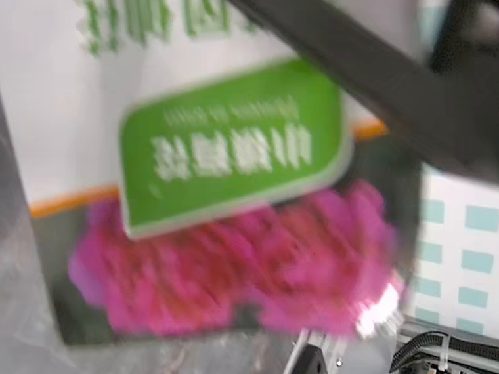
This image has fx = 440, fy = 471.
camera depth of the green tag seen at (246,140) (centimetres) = 10.6
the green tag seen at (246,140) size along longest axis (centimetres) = 5.5
